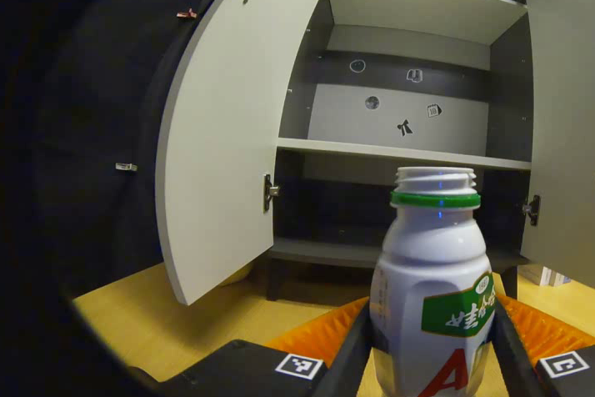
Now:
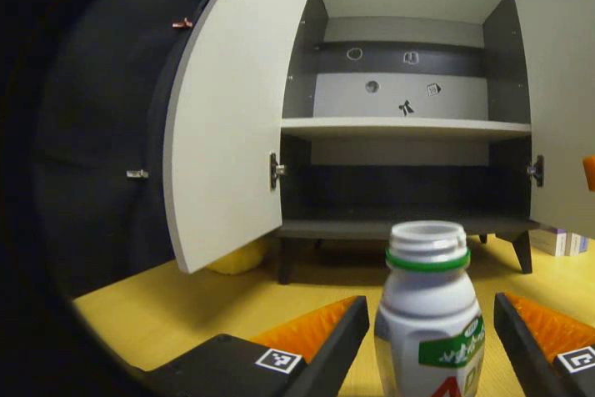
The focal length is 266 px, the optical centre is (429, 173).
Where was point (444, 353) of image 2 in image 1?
moved
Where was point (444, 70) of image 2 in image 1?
[447, 91]
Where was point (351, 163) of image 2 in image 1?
[344, 179]
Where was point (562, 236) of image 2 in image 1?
[547, 272]
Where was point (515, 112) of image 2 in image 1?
[515, 142]
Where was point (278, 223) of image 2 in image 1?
[270, 245]
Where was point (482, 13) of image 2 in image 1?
[493, 34]
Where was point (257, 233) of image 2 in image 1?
[250, 256]
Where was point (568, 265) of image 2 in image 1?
[551, 296]
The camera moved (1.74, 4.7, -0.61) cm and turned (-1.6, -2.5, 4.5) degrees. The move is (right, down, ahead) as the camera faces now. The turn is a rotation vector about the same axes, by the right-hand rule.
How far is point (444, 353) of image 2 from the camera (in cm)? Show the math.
In image 1: it moved, so can't triangulate
Estimated depth ≈ 10.0 cm
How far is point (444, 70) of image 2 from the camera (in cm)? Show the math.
In image 1: (447, 91)
Lens distortion: too large to triangulate
Estimated depth ≈ 73.0 cm
